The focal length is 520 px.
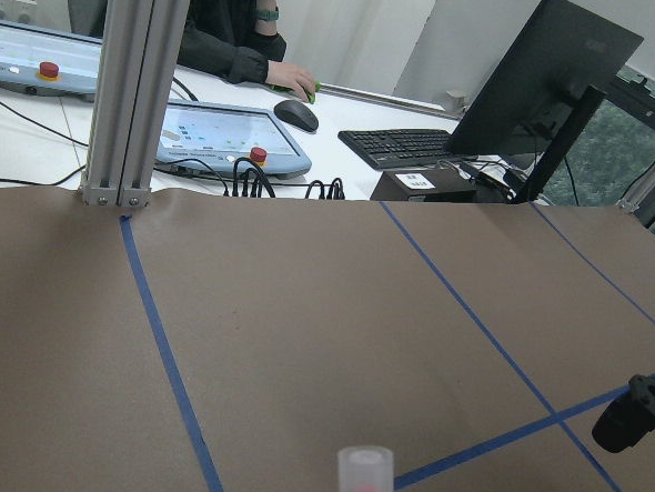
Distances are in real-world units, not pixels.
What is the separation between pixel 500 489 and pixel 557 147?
0.852 metres

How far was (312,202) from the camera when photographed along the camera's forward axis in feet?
2.410

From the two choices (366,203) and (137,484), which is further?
(366,203)

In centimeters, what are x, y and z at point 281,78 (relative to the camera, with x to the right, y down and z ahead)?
(-11.3, -41.3, 127.5)

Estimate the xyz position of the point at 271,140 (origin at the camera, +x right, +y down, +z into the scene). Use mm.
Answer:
(-109, -205, 1006)

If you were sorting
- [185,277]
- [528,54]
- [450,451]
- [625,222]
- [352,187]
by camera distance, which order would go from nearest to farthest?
[450,451] < [185,277] < [528,54] < [352,187] < [625,222]

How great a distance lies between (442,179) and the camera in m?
1.078

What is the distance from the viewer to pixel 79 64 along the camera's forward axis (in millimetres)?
946

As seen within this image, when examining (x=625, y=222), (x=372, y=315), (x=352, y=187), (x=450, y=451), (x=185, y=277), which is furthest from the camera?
(x=625, y=222)

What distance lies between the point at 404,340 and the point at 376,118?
950mm

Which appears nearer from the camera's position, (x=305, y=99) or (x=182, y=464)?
(x=182, y=464)

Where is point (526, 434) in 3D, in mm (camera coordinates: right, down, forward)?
(210, 199, 538)

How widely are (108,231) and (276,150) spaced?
492mm

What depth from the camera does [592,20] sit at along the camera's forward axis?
0.972 m

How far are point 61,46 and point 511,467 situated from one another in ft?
3.351

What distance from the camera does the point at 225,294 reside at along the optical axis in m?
0.530

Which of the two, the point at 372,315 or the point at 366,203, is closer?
the point at 372,315

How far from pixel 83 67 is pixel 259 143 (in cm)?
34.5

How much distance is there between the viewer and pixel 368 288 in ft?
2.065

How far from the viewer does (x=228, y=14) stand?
1270 mm

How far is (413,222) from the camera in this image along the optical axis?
31.67 inches

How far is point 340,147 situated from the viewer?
1173 millimetres
